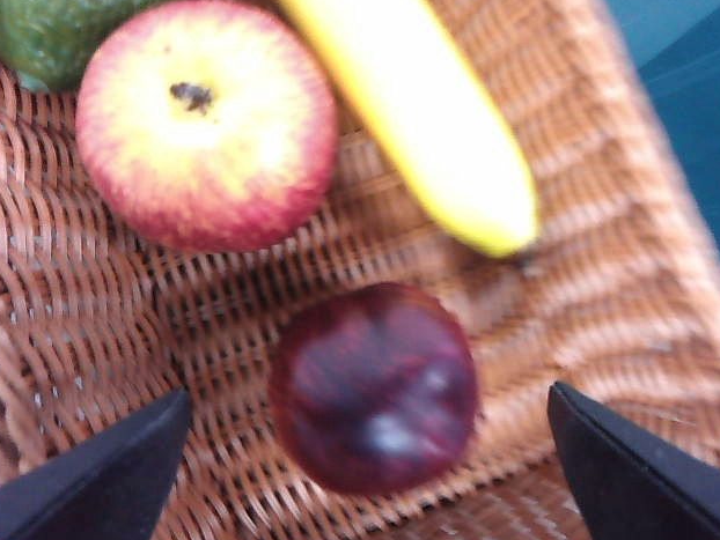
Estimate the camera's range to the banana @ (414, 111). Measure in inches. Answer in a sentence.
Answer:
The camera sees the banana @ (414, 111) at a depth of 6.2 in.
camera to the green fruit @ (50, 30) distance pls
Measure in inches. Answer in a sentence.
Answer:
The green fruit @ (50, 30) lies at roughly 6.0 in from the camera.
Which one is more in the foreground, the wicker basket @ (594, 286) or the red-yellow peach-like fruit @ (206, 121)? Answer in a sentence.
Answer:
Depth-wise, of the wicker basket @ (594, 286) and the red-yellow peach-like fruit @ (206, 121), the nearer is the red-yellow peach-like fruit.
Is the plum @ (374, 387) nearer than 10 in to the camera or not?
Answer:
Yep
